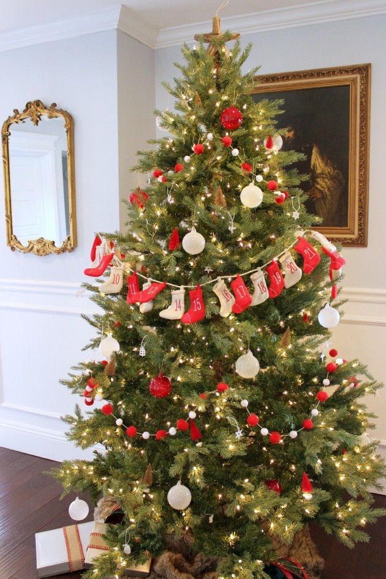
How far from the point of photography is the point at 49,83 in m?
2.87

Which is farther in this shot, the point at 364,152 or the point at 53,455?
the point at 53,455

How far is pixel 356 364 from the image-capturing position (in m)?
2.01

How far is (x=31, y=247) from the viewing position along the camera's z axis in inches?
119

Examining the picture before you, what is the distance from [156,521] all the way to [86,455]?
1.29 m

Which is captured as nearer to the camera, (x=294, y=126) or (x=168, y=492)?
(x=168, y=492)

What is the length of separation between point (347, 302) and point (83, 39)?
209cm

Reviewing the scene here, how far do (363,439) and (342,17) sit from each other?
2.10 metres

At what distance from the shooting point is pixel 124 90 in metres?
2.72

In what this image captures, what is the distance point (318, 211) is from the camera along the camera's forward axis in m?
2.72

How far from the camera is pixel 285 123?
2.72m

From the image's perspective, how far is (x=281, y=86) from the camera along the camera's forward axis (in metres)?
2.69

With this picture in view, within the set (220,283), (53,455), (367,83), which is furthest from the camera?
(53,455)

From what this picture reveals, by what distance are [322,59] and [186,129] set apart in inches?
48.9

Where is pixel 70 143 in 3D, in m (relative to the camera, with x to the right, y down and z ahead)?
(-0.71, -0.84, 2.81)

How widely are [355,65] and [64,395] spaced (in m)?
2.54

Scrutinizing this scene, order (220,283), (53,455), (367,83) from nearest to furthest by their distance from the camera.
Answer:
(220,283)
(367,83)
(53,455)

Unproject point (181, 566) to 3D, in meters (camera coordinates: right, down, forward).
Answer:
(-0.05, 1.13, 2.01)

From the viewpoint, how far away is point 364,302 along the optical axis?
2694 millimetres

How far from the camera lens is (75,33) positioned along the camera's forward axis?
2.74 meters

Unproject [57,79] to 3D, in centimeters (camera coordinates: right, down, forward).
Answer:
(-79, -122, 284)

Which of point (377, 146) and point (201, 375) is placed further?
point (377, 146)

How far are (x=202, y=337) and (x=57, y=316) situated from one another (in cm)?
149
